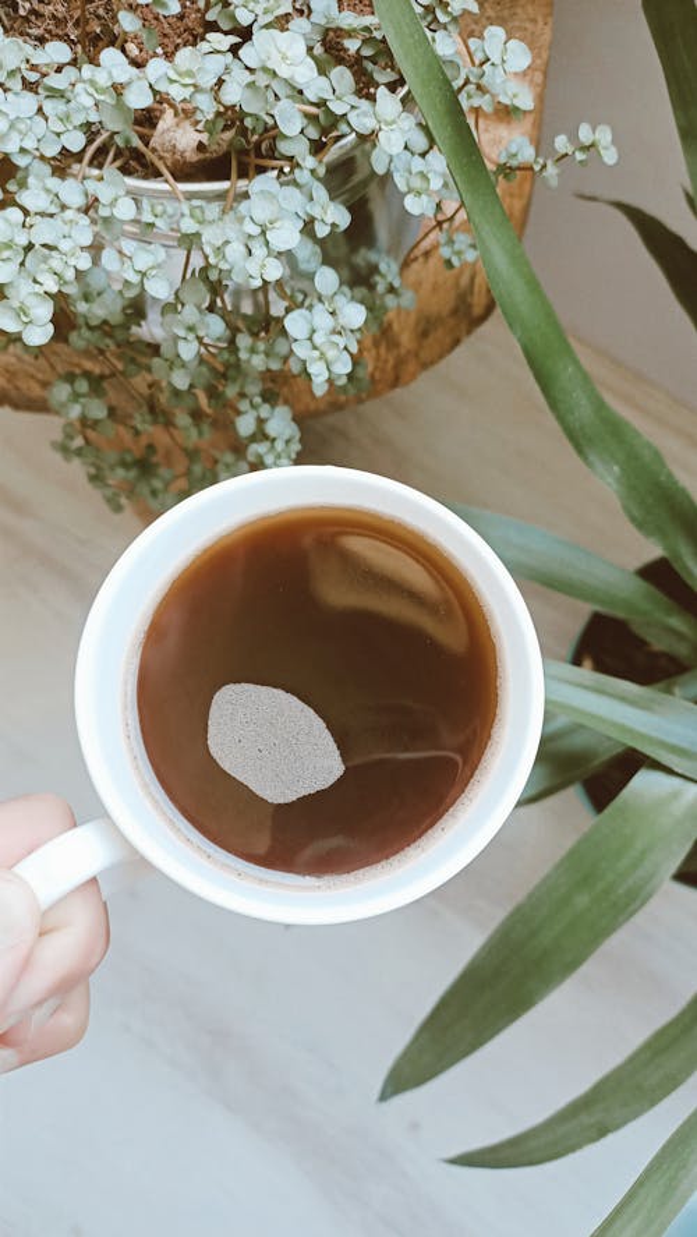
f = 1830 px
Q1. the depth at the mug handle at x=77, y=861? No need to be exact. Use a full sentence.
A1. In camera coordinates, the mug handle at x=77, y=861 has a depth of 32 centimeters.

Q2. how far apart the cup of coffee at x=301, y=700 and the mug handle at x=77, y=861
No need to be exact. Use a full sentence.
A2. The distance separating the cup of coffee at x=301, y=700 and the mug handle at x=77, y=861 is roughly 7 centimeters.

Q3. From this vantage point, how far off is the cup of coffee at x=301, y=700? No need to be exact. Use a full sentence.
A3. Relative to the camera, the cup of coffee at x=301, y=700 sits at a depth of 37 centimeters.

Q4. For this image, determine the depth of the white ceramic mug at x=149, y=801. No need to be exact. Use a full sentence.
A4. From the viewpoint of this photo, the white ceramic mug at x=149, y=801 is 34 centimeters away.

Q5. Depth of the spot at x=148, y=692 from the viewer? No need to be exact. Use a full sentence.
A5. Relative to the camera, the spot at x=148, y=692 sits at a depth of 36 centimeters.

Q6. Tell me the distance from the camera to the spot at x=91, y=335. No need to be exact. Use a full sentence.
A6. Looking through the camera, the spot at x=91, y=335 is about 38 centimeters away.

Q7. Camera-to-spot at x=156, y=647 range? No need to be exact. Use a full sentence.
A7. Looking through the camera, the spot at x=156, y=647 is about 36 centimeters away.

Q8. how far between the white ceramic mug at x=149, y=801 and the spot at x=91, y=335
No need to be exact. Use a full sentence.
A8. The straight-line distance between the white ceramic mug at x=149, y=801 and the spot at x=91, y=335 is 10 centimeters.

